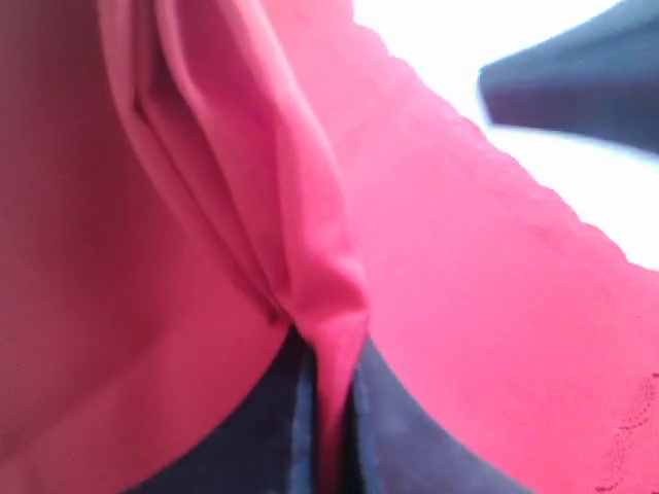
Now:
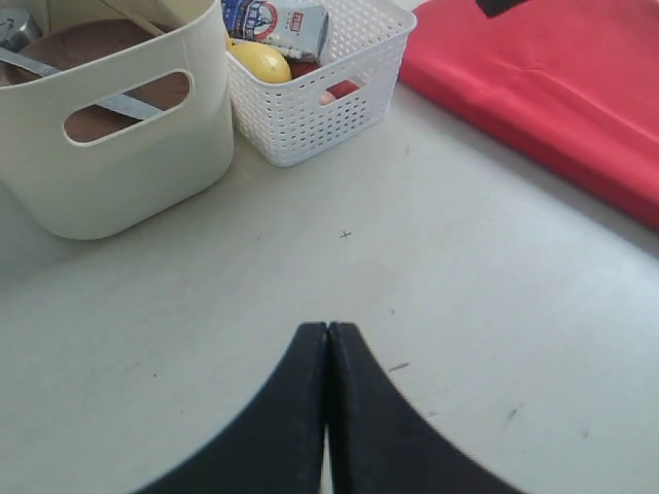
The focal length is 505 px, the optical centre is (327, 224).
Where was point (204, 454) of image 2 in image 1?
on the gripper
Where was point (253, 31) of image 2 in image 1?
out of view
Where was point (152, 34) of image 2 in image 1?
out of view
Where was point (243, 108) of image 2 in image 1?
out of view
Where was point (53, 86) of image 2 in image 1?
out of view
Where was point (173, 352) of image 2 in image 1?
out of view
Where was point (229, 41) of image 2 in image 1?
out of view
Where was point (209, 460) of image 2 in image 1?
on the gripper
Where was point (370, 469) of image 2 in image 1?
on the gripper
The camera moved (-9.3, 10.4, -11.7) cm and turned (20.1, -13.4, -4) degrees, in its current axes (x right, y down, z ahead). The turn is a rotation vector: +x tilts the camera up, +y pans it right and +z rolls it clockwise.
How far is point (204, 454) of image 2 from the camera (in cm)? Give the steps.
Same point in image 1: it moves with the camera, so can't triangulate
Estimated depth: about 6.6 cm
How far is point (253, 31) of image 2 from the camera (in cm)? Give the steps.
Same point in image 1: out of view, so can't triangulate
Estimated depth: about 46.5 cm
